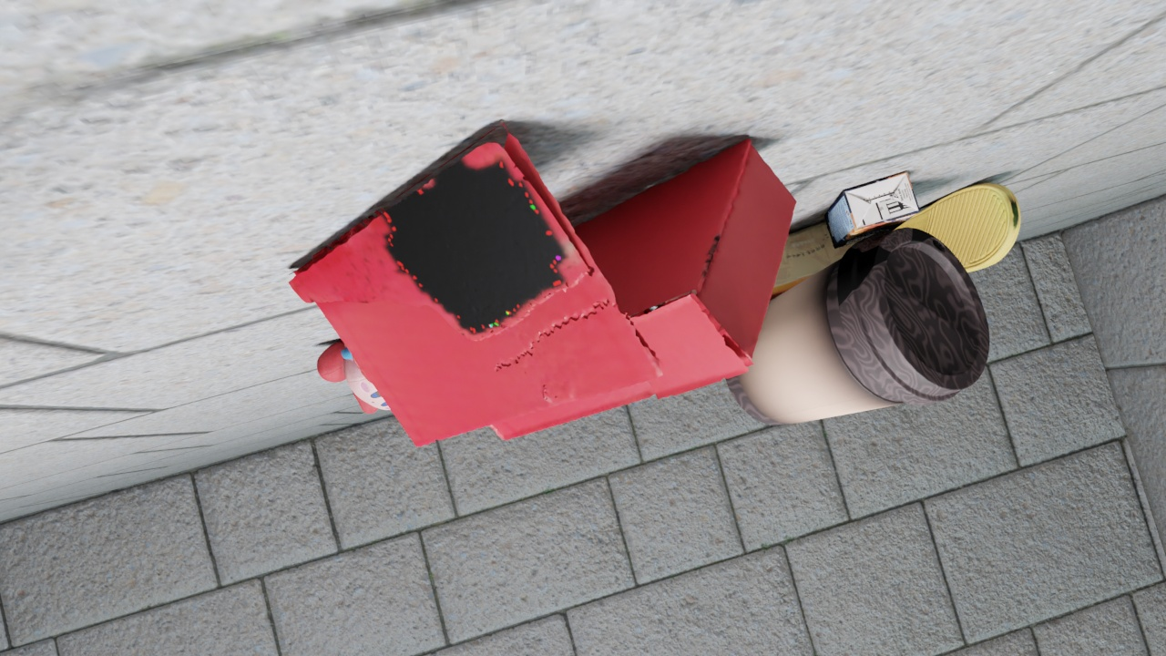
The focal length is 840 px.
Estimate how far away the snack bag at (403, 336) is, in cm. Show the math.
Edge pixels: (334, 352), (477, 352)
True size ~ 11.4 cm
Apparent size = 477 - 334 = 143 px
Depth = focal length * true size / apparent size = 840 * 11.4 / 143 = 67.0 cm
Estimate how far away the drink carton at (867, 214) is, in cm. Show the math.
Edge pixels: (827, 224), (913, 191)
True size ~ 9.0 cm
Apparent size = sqrt((913 - 827)**2 + (224 - 191)**2) = 92 px
Depth = focal length * true size / apparent size = 840 * 9.0 / 92 = 82.2 cm
